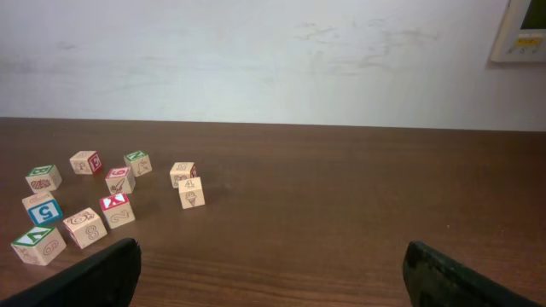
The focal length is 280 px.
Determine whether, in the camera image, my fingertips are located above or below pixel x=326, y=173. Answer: below
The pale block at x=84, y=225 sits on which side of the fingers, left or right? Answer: left
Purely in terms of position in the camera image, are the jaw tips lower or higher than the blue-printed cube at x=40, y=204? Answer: lower
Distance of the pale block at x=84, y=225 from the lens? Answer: 31.8 centimeters
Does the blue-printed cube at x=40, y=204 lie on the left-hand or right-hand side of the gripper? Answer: left
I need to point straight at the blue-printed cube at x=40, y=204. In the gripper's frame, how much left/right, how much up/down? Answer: left: 29.7 centimeters; down: 13.6 centimeters
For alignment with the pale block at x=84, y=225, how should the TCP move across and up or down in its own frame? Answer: left: 21.7 centimeters; down: 13.8 centimeters
